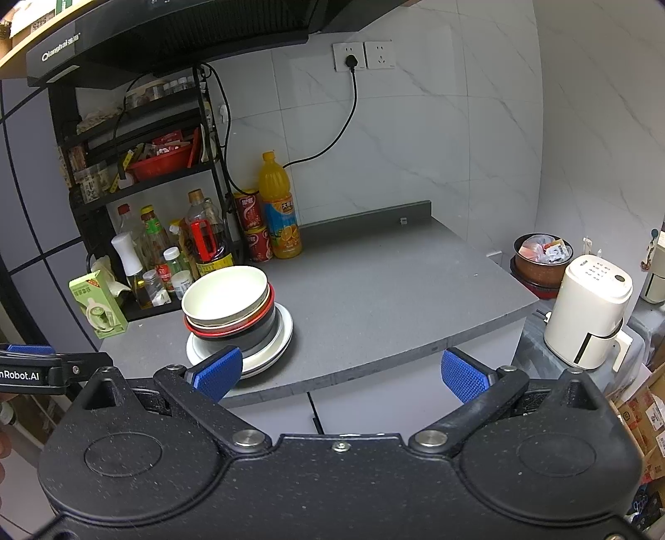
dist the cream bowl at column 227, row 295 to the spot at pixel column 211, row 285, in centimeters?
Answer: 3.5 cm
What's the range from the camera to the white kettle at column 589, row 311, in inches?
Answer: 21.8 in.
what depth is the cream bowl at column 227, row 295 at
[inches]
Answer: 20.6 in, roughly.
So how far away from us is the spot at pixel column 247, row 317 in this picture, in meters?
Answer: 0.441 m.
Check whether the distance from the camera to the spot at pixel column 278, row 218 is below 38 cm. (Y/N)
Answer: N
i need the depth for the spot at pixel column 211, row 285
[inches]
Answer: It's roughly 20.6 in from the lens.
